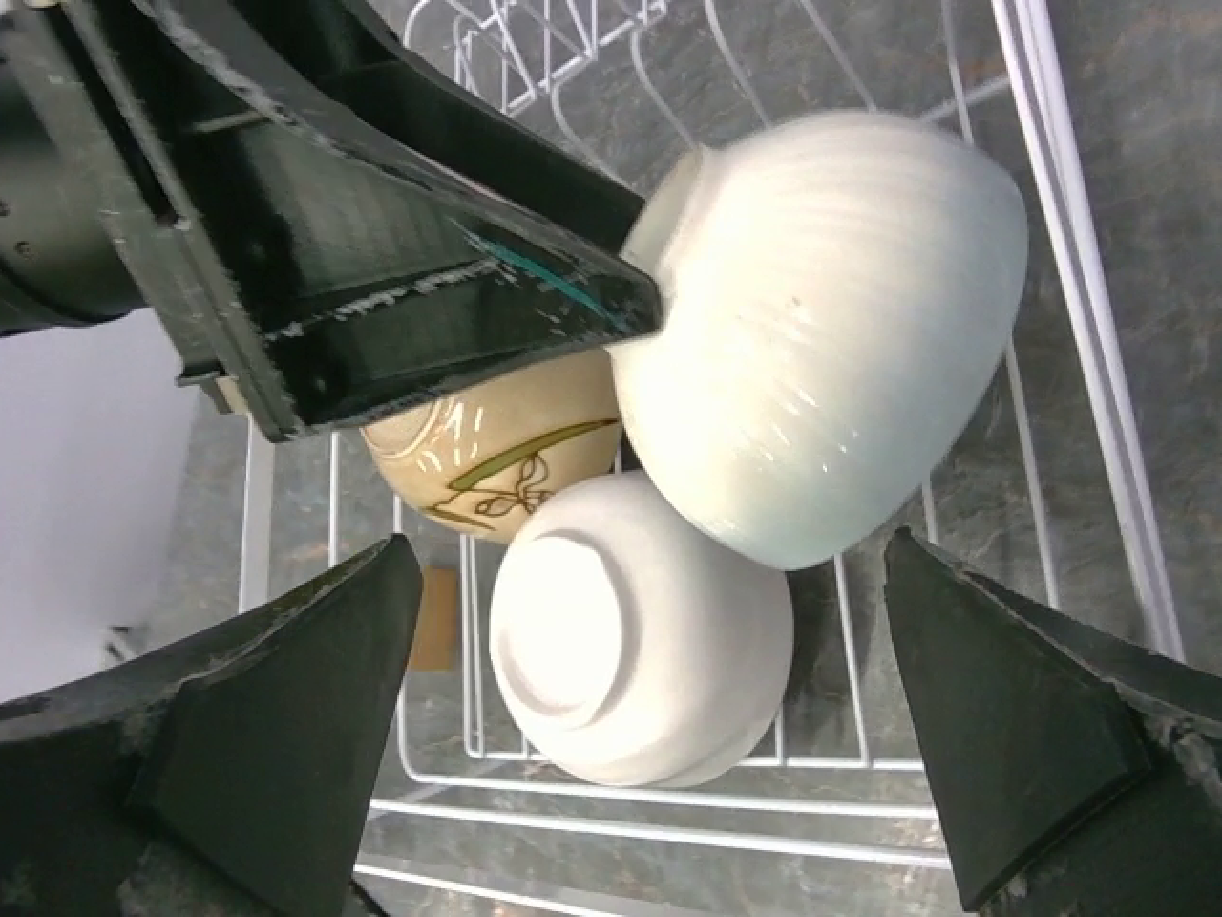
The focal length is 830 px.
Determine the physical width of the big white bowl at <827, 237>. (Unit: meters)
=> ~0.084 m
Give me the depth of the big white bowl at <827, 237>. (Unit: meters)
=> ~0.164 m
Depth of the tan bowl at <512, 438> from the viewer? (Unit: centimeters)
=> ~29.4 cm
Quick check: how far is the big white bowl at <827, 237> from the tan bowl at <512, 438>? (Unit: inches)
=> ~6.3 in
